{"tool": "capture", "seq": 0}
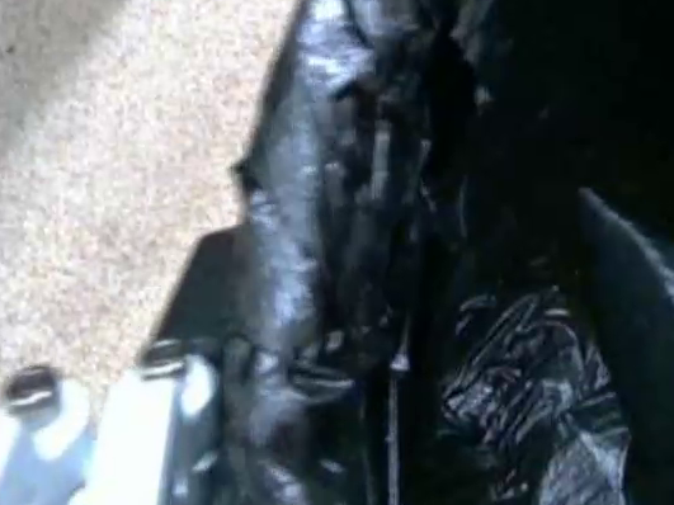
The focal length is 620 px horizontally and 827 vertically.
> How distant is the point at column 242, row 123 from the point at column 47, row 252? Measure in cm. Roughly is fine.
roughly 12 centimeters
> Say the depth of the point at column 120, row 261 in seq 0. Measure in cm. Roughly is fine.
Close to 34 centimeters.
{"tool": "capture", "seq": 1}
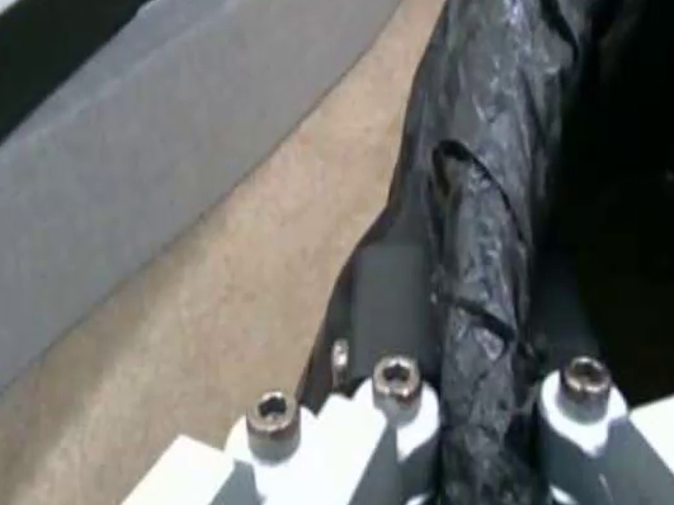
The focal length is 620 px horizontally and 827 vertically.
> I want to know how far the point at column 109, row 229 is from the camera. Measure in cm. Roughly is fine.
Roughly 59 centimeters from the viewpoint.
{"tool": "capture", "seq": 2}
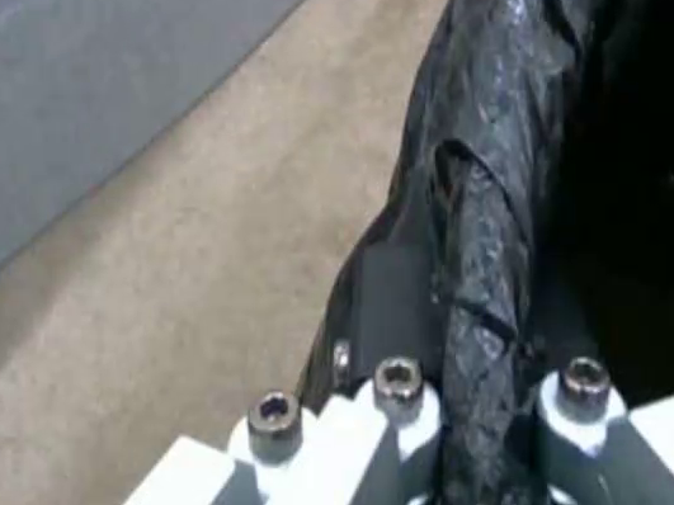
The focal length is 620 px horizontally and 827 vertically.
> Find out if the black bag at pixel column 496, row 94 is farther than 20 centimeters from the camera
no
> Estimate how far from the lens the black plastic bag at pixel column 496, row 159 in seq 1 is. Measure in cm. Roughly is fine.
About 12 centimeters.
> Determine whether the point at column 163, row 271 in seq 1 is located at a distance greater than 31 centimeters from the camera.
yes
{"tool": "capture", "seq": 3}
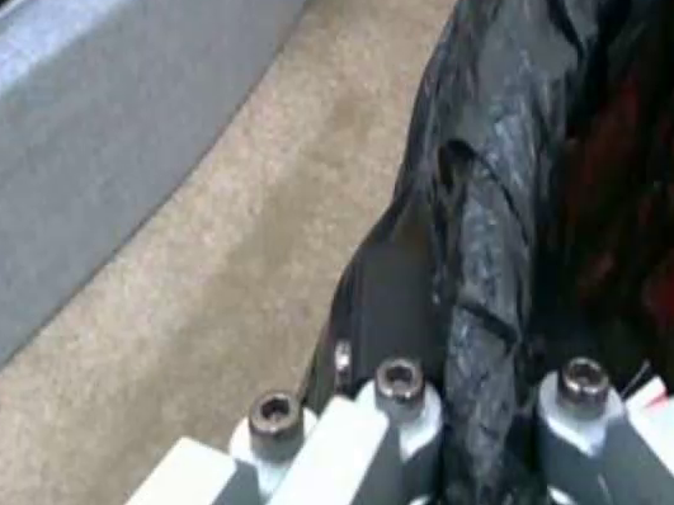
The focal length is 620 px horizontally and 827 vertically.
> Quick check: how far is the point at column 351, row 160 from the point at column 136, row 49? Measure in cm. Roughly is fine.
Looks like 22 centimeters.
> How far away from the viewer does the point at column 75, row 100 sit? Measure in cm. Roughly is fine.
Maybe 46 centimeters.
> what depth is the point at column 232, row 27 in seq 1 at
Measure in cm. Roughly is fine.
60 centimeters from the camera.
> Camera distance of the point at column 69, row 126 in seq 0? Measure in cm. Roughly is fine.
The camera is 36 centimeters from the point at column 69, row 126 in seq 0.
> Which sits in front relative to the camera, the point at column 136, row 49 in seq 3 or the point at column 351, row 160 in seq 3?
The point at column 136, row 49 in seq 3 is nearer.
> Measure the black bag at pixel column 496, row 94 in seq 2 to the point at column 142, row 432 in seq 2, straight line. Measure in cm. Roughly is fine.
Somewhere around 46 centimeters.
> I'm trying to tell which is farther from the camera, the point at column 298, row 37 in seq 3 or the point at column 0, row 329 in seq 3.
That's the point at column 298, row 37 in seq 3.
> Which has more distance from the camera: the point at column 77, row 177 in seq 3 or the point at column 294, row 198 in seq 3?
That would be the point at column 294, row 198 in seq 3.
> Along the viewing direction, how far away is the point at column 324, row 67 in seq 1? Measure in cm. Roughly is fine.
I'd say 76 centimeters.
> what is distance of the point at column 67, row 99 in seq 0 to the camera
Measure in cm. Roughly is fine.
That's 37 centimeters.
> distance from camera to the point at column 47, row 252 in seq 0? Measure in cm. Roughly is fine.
Around 34 centimeters.
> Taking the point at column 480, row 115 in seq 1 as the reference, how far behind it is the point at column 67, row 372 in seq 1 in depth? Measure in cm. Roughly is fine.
Looks like 47 centimeters.
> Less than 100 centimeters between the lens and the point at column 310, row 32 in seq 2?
yes
